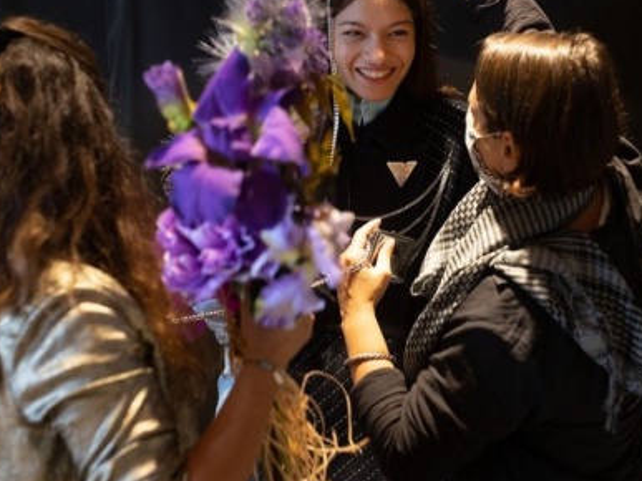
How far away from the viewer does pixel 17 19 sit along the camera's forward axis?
922 mm

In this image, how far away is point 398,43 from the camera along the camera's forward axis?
4.63ft

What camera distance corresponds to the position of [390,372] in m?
1.12

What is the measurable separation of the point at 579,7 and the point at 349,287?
1136 millimetres

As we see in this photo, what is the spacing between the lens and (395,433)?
41.5 inches

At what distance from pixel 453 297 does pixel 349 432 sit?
11.2 inches

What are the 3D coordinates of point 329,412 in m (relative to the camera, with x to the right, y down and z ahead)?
(0.01, 0.26, 1.36)

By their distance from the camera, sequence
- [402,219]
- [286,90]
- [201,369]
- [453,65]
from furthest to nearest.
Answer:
1. [453,65]
2. [402,219]
3. [201,369]
4. [286,90]

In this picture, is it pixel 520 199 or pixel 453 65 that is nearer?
pixel 520 199

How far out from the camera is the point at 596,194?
109 cm

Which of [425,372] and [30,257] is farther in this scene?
[425,372]

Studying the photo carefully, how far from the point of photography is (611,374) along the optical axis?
102cm

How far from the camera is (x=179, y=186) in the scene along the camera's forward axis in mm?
797

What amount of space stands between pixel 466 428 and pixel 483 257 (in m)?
0.20

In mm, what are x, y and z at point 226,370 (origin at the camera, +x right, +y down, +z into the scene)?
(-129, 179, 1227)

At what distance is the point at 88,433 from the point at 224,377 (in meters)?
0.45

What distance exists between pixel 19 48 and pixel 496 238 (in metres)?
0.57

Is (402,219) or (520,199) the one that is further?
(402,219)

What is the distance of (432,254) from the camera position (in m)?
1.18

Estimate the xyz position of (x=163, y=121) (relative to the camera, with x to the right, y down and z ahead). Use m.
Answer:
(-0.38, -0.29, 2.15)

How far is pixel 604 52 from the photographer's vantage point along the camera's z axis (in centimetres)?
101

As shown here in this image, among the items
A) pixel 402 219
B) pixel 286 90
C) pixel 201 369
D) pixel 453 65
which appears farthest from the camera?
pixel 453 65

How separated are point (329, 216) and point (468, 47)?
4.29 ft
